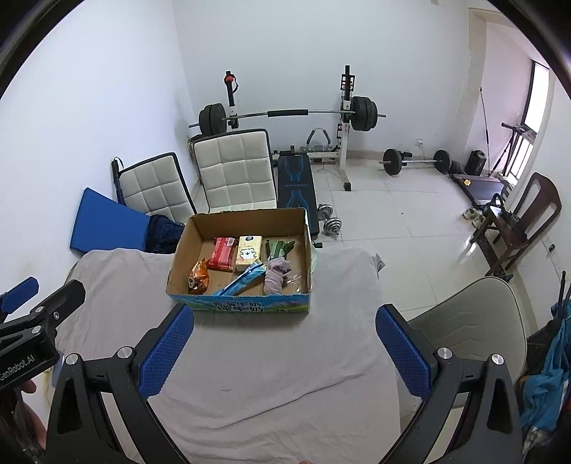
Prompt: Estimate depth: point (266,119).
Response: 1.865 meters

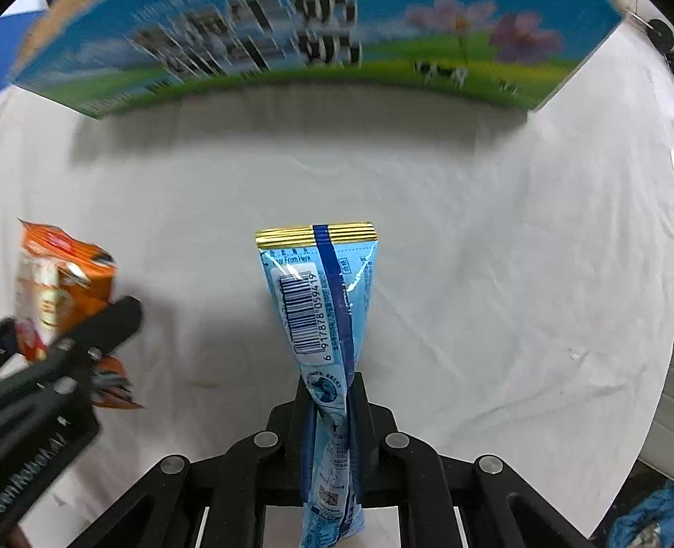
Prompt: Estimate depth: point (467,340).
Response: 0.130 meters

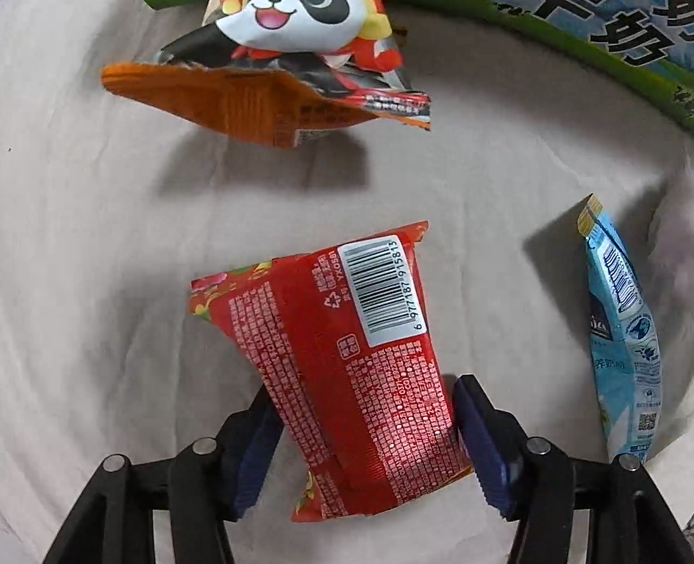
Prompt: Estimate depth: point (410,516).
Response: 0.103 meters

